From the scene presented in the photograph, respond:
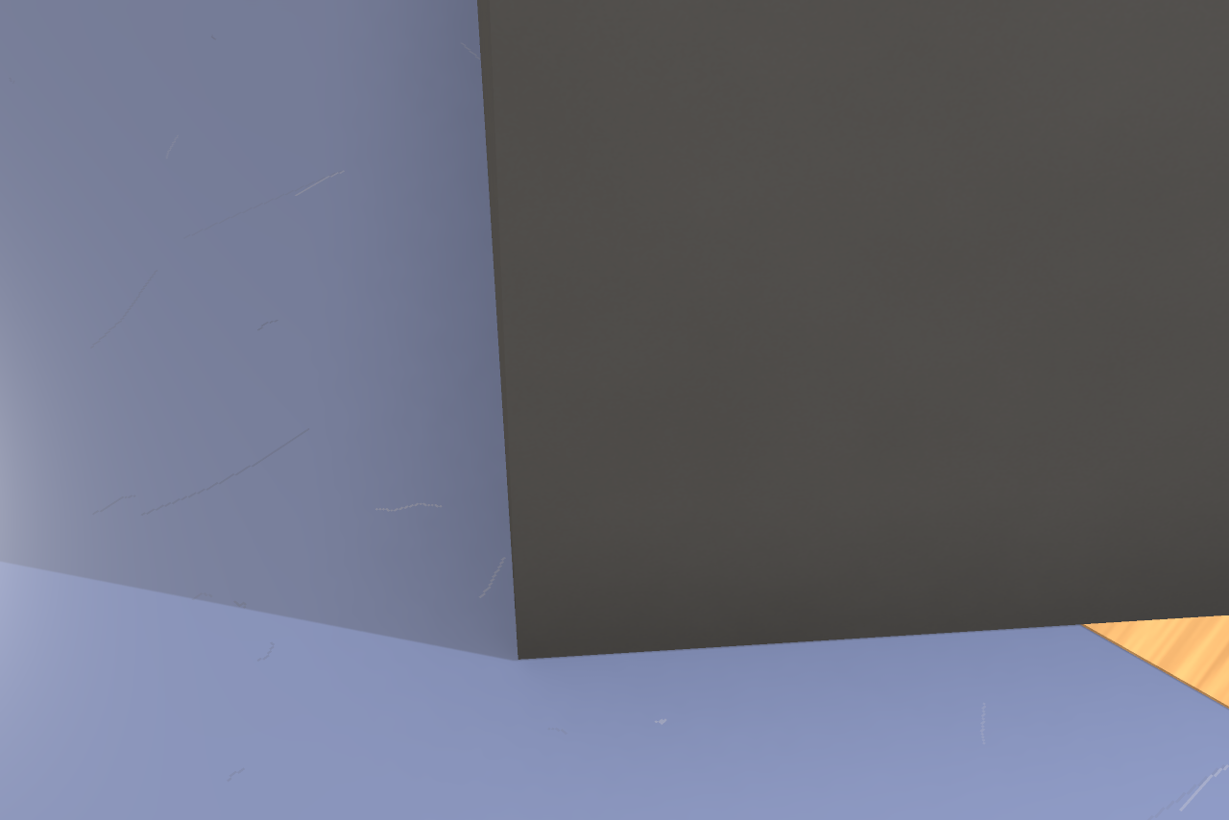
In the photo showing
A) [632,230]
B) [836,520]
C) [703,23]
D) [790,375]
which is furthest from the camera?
[836,520]

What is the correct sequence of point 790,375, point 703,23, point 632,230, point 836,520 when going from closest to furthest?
point 703,23 < point 632,230 < point 790,375 < point 836,520

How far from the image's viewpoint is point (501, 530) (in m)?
0.37

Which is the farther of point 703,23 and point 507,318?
point 507,318

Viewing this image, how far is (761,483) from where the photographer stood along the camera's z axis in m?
0.32

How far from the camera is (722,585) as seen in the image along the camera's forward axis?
33.5 centimetres

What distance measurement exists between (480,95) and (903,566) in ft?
0.60

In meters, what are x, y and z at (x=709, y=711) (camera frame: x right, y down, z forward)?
(0.016, 0.053, 0.338)

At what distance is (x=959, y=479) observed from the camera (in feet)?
1.05

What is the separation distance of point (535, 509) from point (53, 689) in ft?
0.31

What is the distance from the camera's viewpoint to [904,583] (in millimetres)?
339

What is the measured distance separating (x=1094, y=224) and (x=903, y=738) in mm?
100

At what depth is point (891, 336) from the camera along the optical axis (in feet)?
0.97

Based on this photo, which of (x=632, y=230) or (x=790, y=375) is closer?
(x=632, y=230)

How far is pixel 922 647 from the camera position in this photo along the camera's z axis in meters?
0.35

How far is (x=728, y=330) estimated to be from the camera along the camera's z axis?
0.29 m

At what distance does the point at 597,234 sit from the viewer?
0.28m

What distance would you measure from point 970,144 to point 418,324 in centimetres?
16.5

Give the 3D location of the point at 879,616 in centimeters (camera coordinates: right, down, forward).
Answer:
(4.7, 3.7, 34.5)

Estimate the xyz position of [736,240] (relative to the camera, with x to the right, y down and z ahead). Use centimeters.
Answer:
(1.8, -2.4, 28.0)

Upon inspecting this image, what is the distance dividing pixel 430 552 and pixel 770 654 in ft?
0.22

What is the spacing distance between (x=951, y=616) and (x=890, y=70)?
0.12 m
